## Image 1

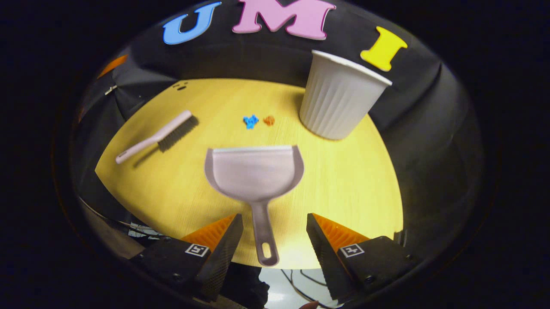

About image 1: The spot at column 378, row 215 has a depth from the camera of 0.243 m.
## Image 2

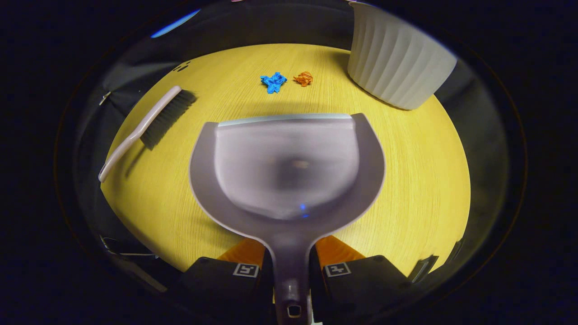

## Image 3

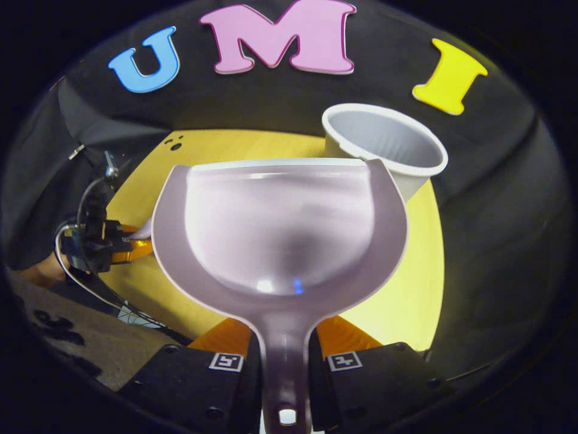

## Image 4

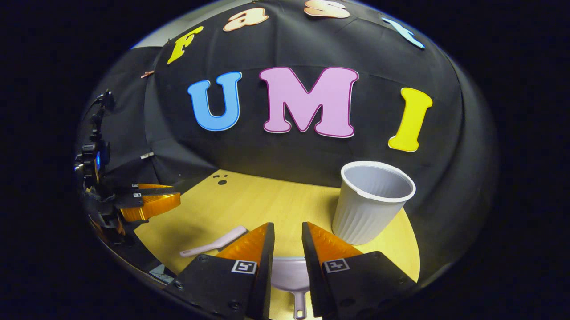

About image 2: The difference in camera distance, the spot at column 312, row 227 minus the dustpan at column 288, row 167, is -0.039 m.
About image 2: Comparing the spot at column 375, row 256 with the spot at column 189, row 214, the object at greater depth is the spot at column 189, row 214.
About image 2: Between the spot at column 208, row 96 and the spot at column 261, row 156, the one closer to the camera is the spot at column 261, row 156.
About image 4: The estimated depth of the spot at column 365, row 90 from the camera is 0.374 m.
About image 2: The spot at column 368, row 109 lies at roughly 0.199 m from the camera.
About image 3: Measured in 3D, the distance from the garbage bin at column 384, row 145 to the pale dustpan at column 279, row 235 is 0.397 m.
